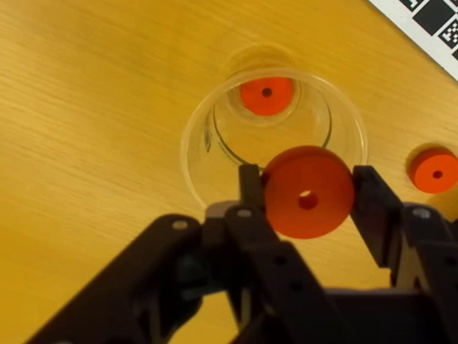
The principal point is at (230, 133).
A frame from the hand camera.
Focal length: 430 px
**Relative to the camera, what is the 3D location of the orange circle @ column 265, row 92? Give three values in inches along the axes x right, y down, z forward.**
(1.0, -1.1, 11.6)

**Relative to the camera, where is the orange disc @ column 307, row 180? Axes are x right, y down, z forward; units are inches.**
(1.1, 0.7, 6.3)

